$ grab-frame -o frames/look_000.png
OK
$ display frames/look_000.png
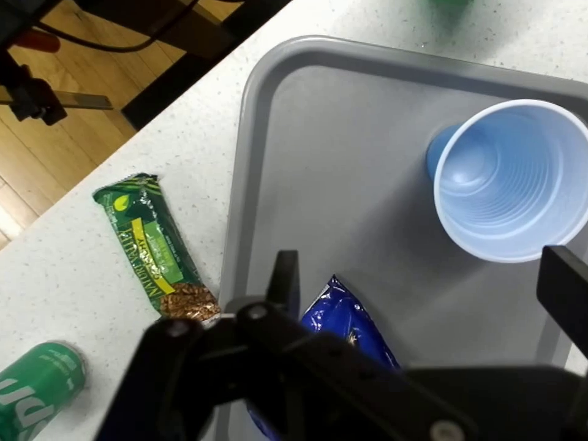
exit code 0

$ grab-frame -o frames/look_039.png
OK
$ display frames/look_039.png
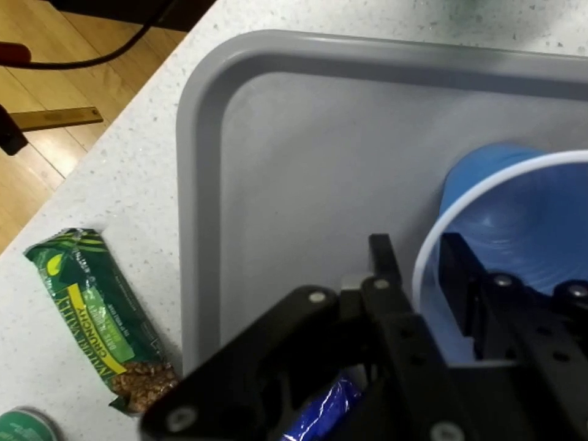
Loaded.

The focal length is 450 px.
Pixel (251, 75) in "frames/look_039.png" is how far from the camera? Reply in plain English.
From where the picture was taken, pixel (251, 75) in "frames/look_039.png" is about 24.7 cm away.
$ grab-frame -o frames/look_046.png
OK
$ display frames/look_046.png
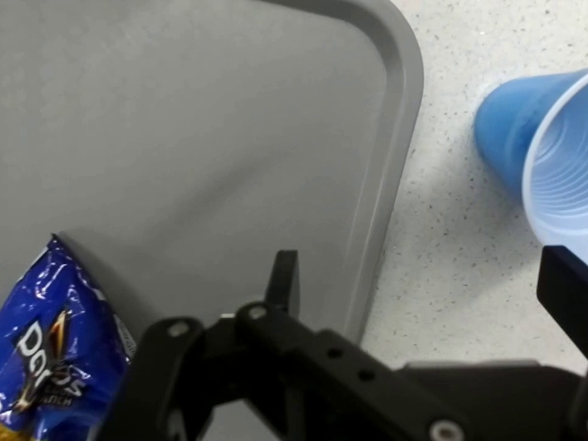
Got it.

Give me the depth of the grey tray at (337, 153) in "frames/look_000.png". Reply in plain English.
The grey tray at (337, 153) in "frames/look_000.png" has a depth from the camera of 36.3 cm.
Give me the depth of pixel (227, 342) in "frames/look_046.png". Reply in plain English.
Relative to the camera, pixel (227, 342) in "frames/look_046.png" sits at a depth of 11.3 cm.
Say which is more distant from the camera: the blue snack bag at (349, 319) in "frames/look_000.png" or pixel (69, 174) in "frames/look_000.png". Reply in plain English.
Between pixel (69, 174) in "frames/look_000.png" and the blue snack bag at (349, 319) in "frames/look_000.png", the one that lies farther from the camera is pixel (69, 174) in "frames/look_000.png".
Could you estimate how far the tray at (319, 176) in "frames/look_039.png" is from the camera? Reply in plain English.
The estimated depth of the tray at (319, 176) in "frames/look_039.png" from the camera is 25.8 cm.
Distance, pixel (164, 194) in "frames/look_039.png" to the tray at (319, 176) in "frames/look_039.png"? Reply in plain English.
Taking depth into account, pixel (164, 194) in "frames/look_039.png" and the tray at (319, 176) in "frames/look_039.png" are 10.1 cm apart.
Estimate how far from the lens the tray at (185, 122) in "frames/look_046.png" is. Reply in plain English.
Seen from the camera, the tray at (185, 122) in "frames/look_046.png" lies at a depth of 28.5 cm.
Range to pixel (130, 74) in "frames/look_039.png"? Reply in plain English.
Along the camera's viewing axis, pixel (130, 74) in "frames/look_039.png" is 121.6 cm out.
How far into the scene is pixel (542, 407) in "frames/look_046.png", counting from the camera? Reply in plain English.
The distance between the lens and pixel (542, 407) in "frames/look_046.png" is 7.8 cm.
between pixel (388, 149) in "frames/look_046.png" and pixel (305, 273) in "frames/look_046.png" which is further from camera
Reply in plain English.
Ranking pixel (388, 149) in "frames/look_046.png" and pixel (305, 273) in "frames/look_046.png" by depth, the farther comes out as pixel (305, 273) in "frames/look_046.png".
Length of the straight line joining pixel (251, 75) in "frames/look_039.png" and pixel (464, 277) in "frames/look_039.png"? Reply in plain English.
Between pixel (251, 75) in "frames/look_039.png" and pixel (464, 277) in "frames/look_039.png", the distance is 16.9 cm.
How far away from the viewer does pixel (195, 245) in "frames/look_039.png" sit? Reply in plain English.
Seen from the camera, pixel (195, 245) in "frames/look_039.png" lies at a depth of 27.6 cm.
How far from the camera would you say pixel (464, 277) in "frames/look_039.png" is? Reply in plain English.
Pixel (464, 277) in "frames/look_039.png" has a depth from the camera of 13.0 cm.
